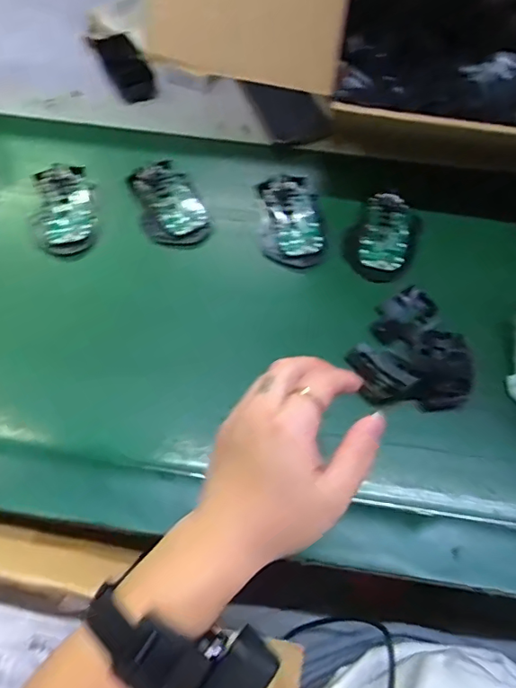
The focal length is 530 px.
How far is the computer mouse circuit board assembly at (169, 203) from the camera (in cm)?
58.5
